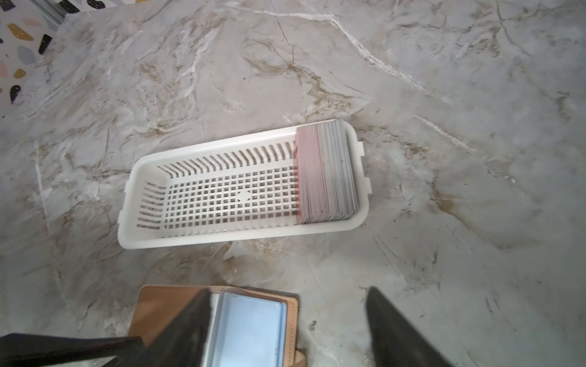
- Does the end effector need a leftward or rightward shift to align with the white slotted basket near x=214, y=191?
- left
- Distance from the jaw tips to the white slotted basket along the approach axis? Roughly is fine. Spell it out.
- seventeen centimetres
